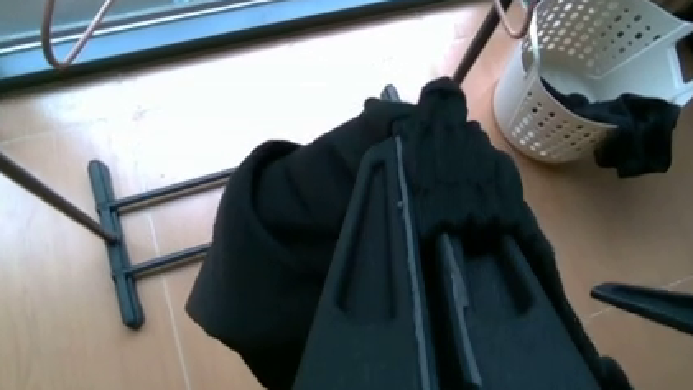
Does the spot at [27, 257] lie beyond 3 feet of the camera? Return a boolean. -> true
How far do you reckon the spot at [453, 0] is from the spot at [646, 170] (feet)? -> roughly 2.5 feet
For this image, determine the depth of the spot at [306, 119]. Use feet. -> roughly 4.7 feet
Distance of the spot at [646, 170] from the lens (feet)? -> roughly 4.0 feet
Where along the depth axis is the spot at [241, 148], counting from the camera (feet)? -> roughly 4.5 feet
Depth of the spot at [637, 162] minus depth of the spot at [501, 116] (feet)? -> roughly -0.8 feet
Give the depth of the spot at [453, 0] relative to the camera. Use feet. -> roughly 5.2 feet
